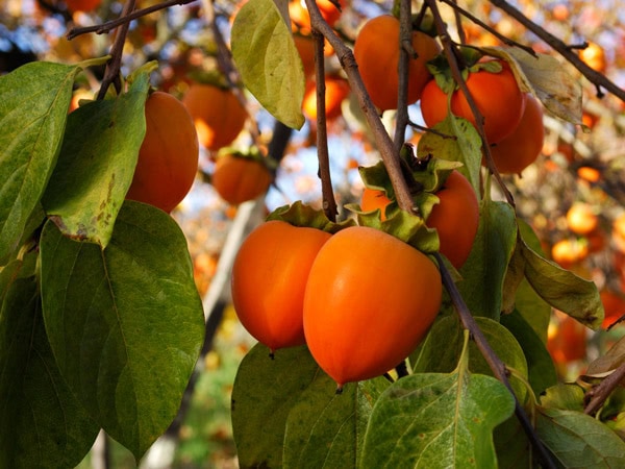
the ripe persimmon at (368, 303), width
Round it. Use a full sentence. A grasp on the ripe persimmon at (368, 303) requires a jaw opening of about 0.07 m.
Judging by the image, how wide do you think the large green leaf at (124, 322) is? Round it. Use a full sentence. To grasp the large green leaf at (124, 322), the gripper must open about 0.08 m.
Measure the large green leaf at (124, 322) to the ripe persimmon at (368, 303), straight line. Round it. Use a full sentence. The large green leaf at (124, 322) and the ripe persimmon at (368, 303) sit about 0.13 m from each other.
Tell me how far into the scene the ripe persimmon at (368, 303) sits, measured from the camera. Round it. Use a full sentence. In camera coordinates, the ripe persimmon at (368, 303) has a depth of 0.53 m.
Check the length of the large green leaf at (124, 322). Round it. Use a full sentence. Tip to tip, the large green leaf at (124, 322) measures about 0.12 m.
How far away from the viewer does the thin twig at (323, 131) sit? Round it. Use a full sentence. The range from the camera to the thin twig at (323, 131) is 0.62 m.
